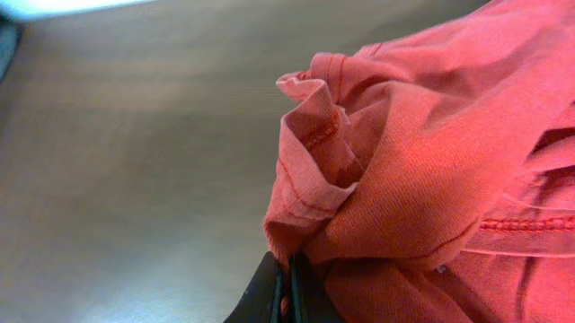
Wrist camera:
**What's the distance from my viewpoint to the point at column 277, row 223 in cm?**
9.6 cm

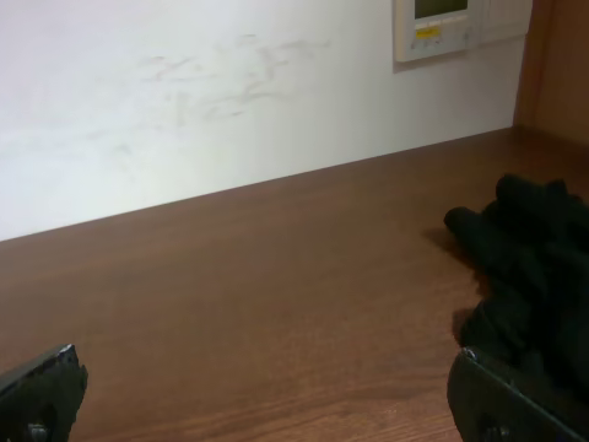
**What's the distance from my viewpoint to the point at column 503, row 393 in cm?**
7.8 cm

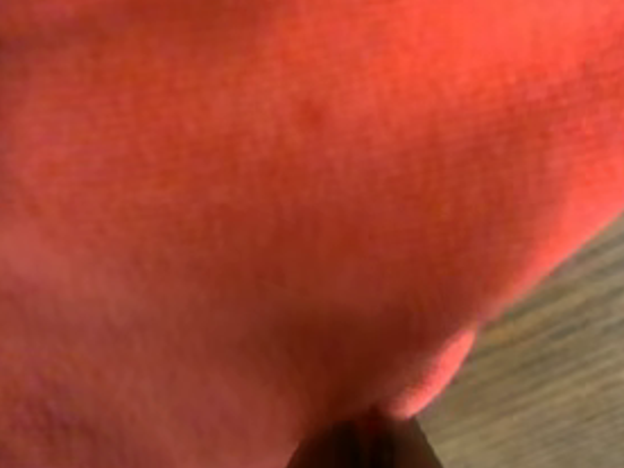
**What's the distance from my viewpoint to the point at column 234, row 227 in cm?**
8.0 cm

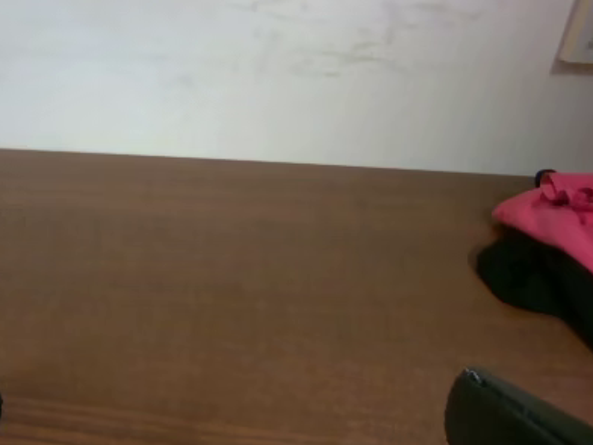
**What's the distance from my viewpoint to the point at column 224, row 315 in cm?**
36.8 cm

